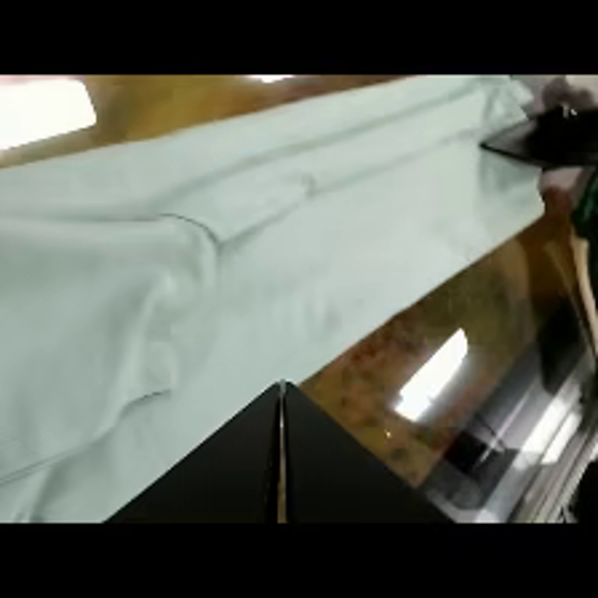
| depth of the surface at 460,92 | 64.0 cm |
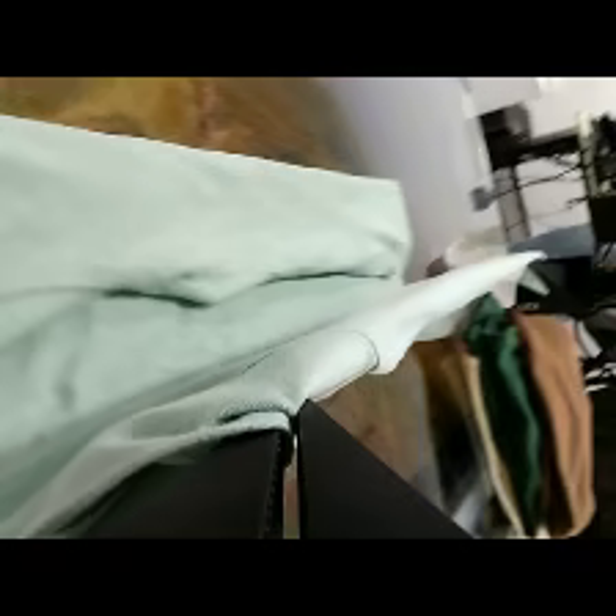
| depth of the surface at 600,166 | 240.3 cm |
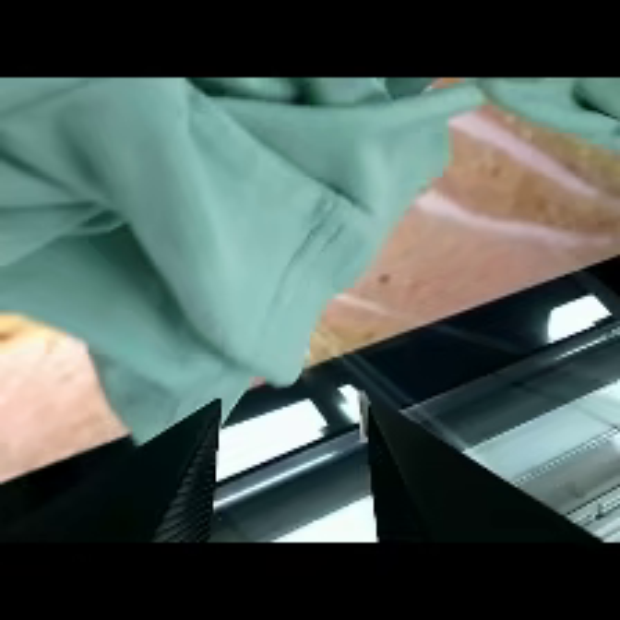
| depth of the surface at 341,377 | 32.6 cm |
